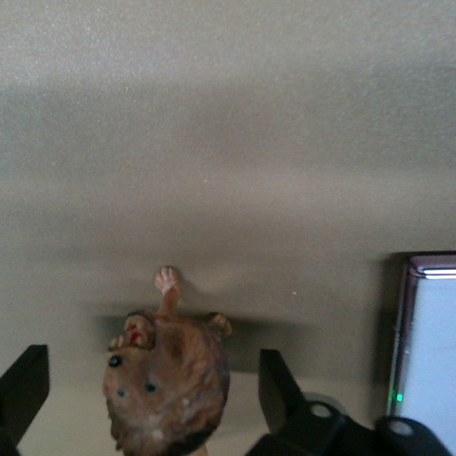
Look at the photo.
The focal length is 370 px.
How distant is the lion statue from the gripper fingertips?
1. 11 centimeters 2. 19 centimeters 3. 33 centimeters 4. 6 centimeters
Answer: 4. 6 centimeters
